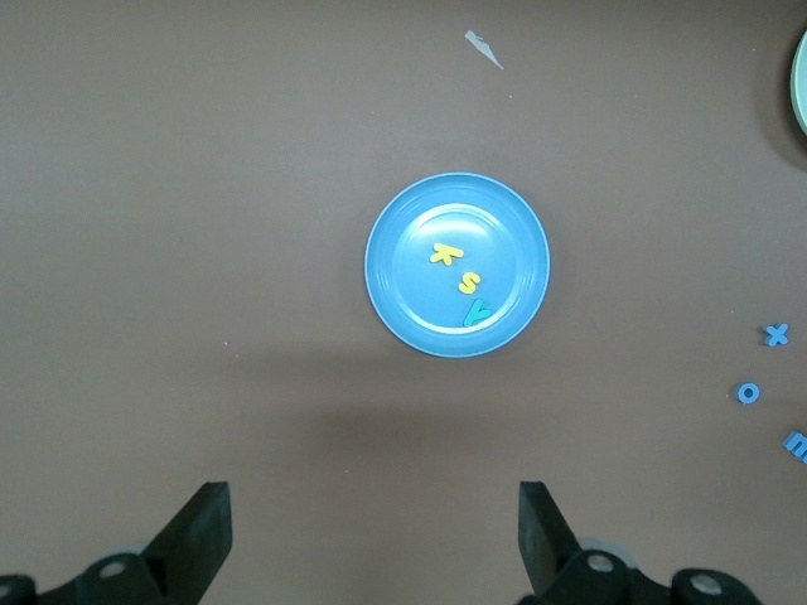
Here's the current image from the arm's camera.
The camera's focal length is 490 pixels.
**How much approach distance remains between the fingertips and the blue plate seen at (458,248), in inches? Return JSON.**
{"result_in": 15.1}

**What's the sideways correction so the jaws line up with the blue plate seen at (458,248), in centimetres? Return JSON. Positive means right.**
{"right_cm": 6.6}

